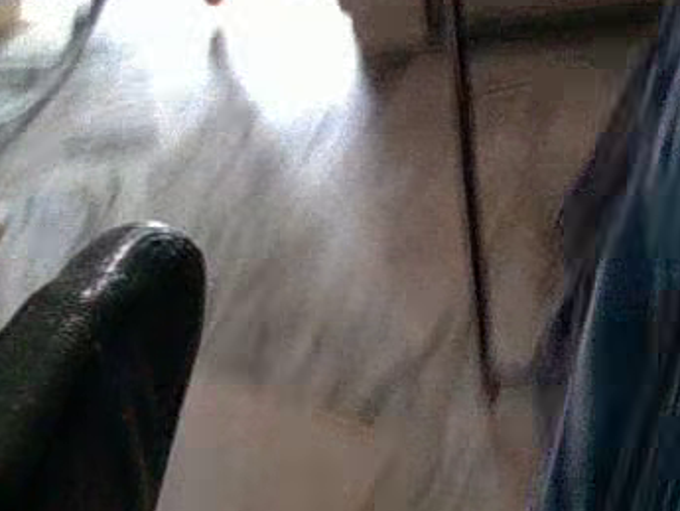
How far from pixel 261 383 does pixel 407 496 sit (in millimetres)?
231

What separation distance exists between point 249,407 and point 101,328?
0.911 m

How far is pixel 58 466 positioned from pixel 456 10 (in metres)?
0.717

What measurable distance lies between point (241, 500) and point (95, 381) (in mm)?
861

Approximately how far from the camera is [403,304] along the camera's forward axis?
1.033 meters

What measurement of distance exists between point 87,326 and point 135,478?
0.016 metres

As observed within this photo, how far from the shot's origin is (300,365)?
39.19 inches

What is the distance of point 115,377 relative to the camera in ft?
0.244

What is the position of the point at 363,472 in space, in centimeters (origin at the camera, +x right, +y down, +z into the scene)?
(2.7, 23.7, 88.8)

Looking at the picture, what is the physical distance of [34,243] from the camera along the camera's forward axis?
4.036 ft

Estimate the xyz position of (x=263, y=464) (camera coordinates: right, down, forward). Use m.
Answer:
(-0.084, 0.232, 0.913)

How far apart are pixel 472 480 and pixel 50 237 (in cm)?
73.5

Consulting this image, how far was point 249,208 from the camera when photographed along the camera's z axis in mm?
1213

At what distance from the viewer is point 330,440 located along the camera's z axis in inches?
36.21

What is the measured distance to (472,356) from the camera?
3.158 feet

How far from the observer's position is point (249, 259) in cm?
113.5

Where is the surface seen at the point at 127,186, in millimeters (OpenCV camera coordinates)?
(-333, -110, 1294)

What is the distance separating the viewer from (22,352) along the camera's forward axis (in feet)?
0.232
